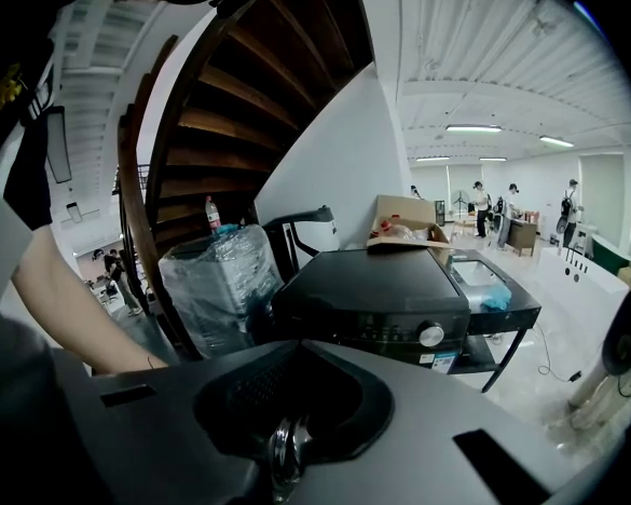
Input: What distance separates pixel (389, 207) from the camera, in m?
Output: Approx. 1.450 meters
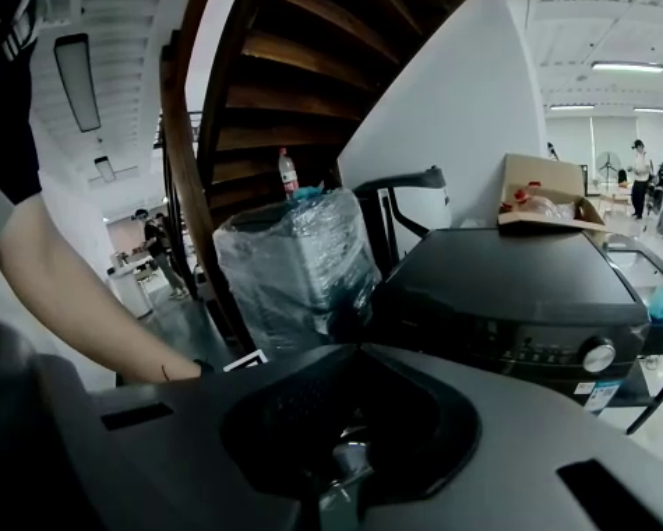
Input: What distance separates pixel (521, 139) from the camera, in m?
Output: Approx. 0.920 meters
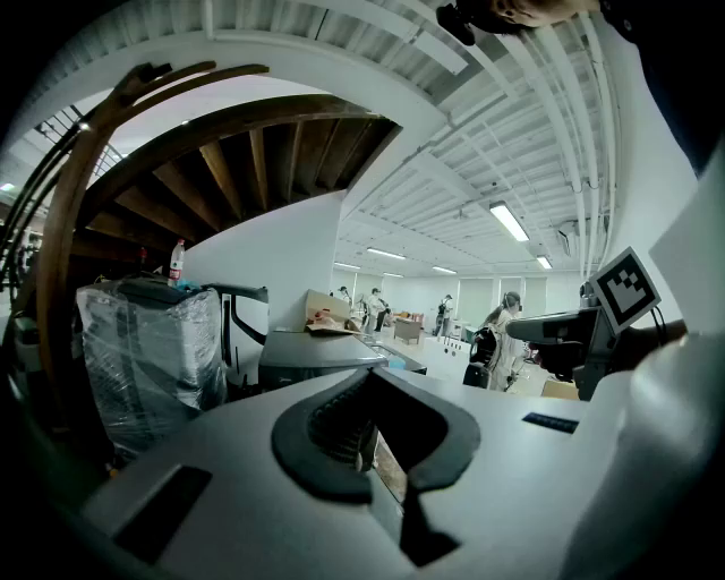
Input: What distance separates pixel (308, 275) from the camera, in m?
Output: Approx. 1.964 meters
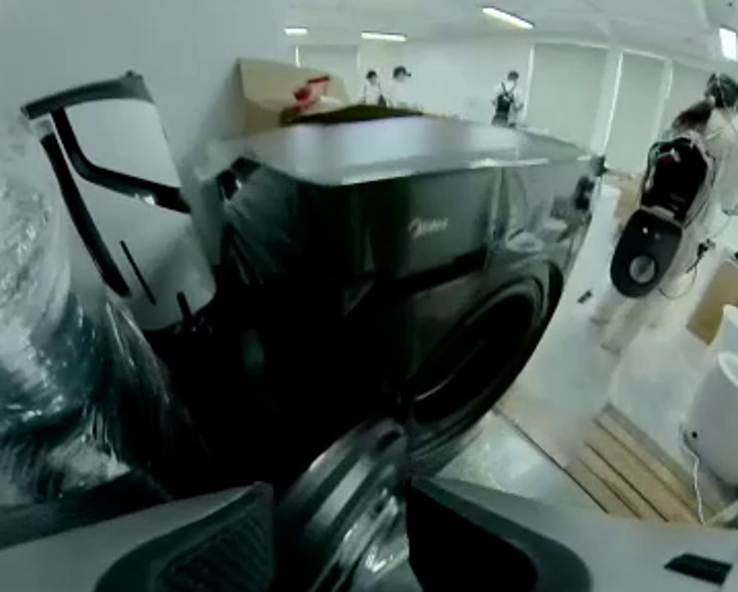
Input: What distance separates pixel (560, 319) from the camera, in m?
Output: Approx. 1.865 meters
